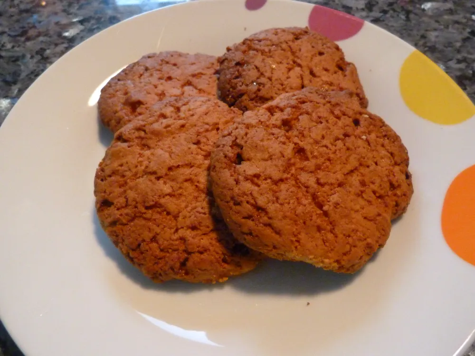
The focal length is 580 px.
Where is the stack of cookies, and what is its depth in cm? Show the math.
Position in the image: (246, 160)
Opposite edges: (99, 165), (408, 158)
Size in pixels = √((408 - 99)² + (165 - 158)²) = 309 px
Actual size ≈ 13.4 cm
Depth = focal length · actual size / size in pixels = 580 · 13.4 / 309 = 25.2 cm
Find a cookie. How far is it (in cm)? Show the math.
Position in the image: (311, 179)
Opposite edges: (212, 163), (411, 194)
Size in pixels = √((411 - 212)² + (194 - 163)²) = 201 px
Actual size ≈ 8.4 cm
Depth = focal length · actual size / size in pixels = 580 · 8.4 / 201 = 24.2 cm
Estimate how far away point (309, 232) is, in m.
0.23
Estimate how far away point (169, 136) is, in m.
0.26
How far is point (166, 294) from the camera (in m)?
0.25
